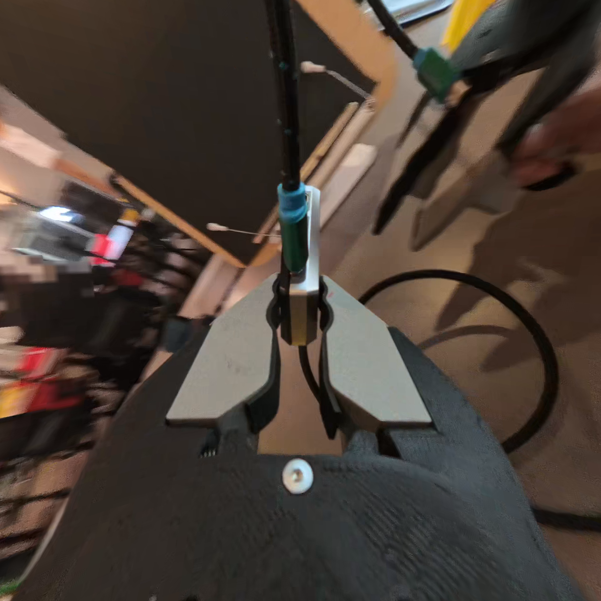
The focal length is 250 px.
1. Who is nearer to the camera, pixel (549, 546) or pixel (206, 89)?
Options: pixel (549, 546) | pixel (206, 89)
pixel (549, 546)
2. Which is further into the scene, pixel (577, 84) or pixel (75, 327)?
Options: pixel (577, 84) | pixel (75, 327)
pixel (75, 327)
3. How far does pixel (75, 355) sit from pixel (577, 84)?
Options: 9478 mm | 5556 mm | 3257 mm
3257 mm
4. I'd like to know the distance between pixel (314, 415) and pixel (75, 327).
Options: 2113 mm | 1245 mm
2113 mm
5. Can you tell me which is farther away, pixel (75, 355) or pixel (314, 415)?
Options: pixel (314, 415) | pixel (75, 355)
pixel (75, 355)
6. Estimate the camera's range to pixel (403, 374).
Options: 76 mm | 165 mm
76 mm
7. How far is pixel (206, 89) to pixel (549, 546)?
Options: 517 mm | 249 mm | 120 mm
517 mm
